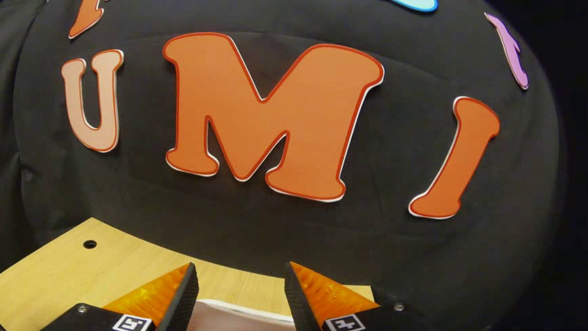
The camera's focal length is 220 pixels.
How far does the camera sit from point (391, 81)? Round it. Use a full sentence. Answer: Relative to the camera, point (391, 81) sits at a depth of 0.28 m.
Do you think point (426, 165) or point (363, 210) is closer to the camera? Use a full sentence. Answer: Looking at point (426, 165) and point (363, 210), what sits nearer the lens is point (426, 165).
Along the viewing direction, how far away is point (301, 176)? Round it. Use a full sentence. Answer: Point (301, 176) appears at a camera distance of 0.35 m.
